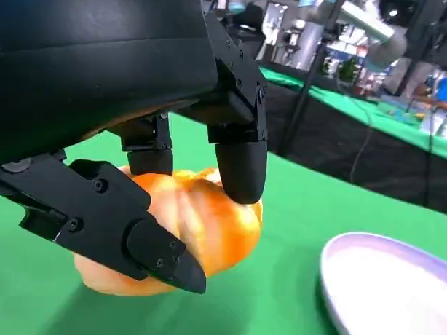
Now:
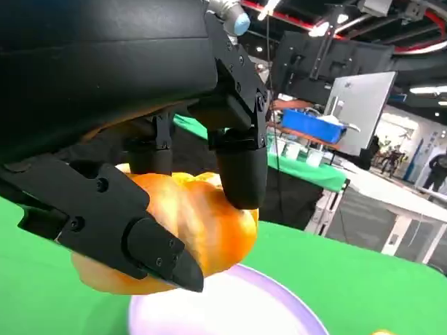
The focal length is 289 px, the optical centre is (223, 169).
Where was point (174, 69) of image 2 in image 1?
moved
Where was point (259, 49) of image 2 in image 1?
[393, 13]
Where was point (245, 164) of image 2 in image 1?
moved
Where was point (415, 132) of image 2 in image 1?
out of view
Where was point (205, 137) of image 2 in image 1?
[343, 110]
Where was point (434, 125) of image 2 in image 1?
out of view
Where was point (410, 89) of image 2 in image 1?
out of view
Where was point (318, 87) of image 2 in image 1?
out of view
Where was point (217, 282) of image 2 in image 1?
[394, 266]
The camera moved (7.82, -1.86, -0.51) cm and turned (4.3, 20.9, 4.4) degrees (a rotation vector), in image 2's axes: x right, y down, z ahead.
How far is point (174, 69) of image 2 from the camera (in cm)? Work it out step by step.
Match in image 1: it moved, so can't triangulate
Estimated depth ≈ 7.7 cm
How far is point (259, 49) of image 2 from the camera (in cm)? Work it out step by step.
Match in image 1: (393, 13)
Lens distortion: small
Without the rotation = (393, 13) rotated by (-4.3, -20.9, -4.4) degrees = (259, 49)
Shift in x = 259 - 259 = 0 px, too small to triangulate
Estimated depth ≈ 576.8 cm
